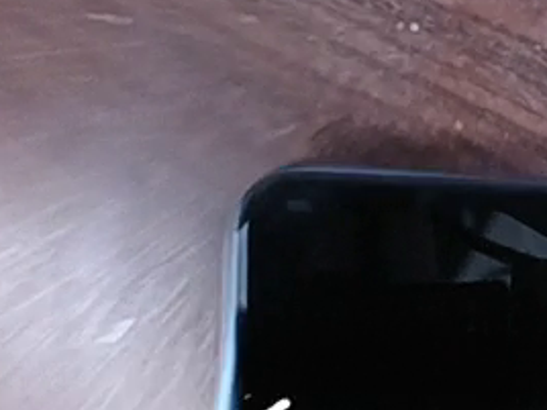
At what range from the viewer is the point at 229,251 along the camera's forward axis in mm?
152

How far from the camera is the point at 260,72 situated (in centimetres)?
14.8

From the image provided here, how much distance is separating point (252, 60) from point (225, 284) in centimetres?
4.9

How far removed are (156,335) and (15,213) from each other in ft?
0.143

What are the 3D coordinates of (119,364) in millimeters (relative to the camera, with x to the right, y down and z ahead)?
(-37, 37, 158)

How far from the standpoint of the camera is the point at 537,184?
0.141m

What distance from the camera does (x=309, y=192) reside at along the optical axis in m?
0.146

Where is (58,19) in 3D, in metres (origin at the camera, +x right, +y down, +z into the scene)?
(-0.051, -0.041, 0.152)

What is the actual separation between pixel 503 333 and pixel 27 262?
0.110 m

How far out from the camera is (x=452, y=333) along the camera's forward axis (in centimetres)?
14.6

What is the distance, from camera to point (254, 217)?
148 mm

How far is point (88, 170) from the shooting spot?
0.154 meters

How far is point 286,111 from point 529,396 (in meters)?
0.084

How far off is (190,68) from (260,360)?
0.215ft

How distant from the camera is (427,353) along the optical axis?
14.7cm

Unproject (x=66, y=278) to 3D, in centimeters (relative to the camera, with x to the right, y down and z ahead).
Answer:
(-4.8, 1.8, 15.7)

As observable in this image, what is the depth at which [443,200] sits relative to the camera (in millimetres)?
143

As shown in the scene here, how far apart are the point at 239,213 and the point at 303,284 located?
0.067 feet
